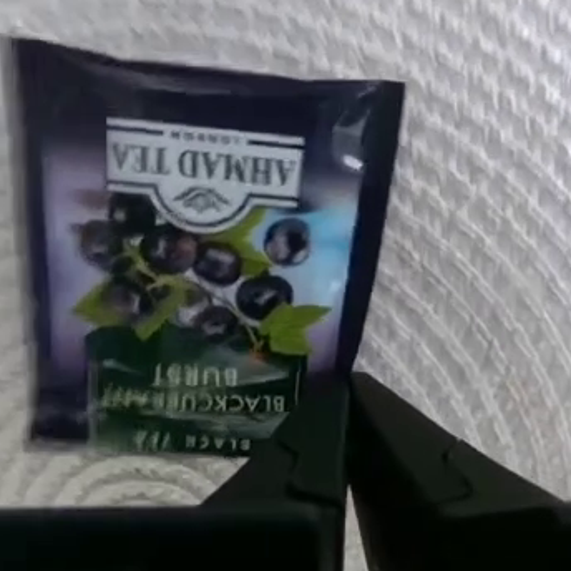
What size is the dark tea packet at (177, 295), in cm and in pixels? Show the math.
True span ~ 7.2 cm
Endpoints: (160, 450), (204, 68)
Span in pixels = sqrt((204 - 160)**2 + (450 - 68)**2) = 385 px
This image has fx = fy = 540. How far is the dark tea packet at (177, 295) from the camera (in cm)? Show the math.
Depth = focal length * true span / span in pixels = 540 * 7.2 / 385 = 10.1 cm
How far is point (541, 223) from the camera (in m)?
0.101
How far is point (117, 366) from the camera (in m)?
0.103
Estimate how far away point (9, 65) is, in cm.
10.1
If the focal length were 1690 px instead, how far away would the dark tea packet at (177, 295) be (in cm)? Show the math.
Depth = focal length * true span / span in pixels = 1690 * 7.2 / 385 = 31.6 cm
